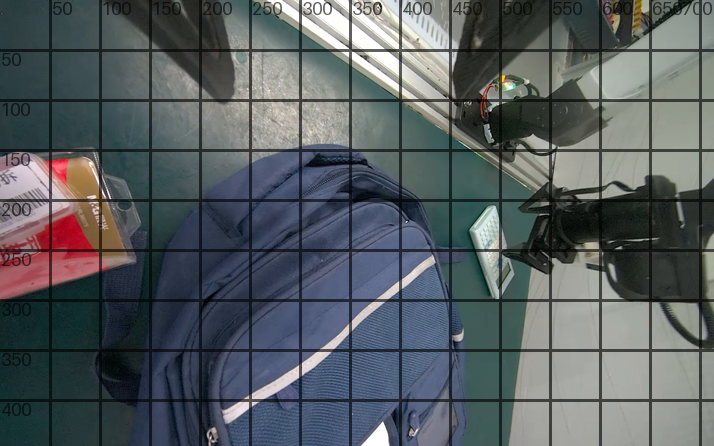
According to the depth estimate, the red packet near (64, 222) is 18 cm from the camera.
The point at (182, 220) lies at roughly 22 cm from the camera.
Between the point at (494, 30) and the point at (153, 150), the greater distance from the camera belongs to the point at (153, 150).
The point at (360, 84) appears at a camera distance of 32 cm.
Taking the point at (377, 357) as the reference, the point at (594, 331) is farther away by 29 cm.
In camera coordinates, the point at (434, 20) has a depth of 39 cm.
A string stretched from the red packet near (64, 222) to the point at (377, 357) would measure 27 cm.
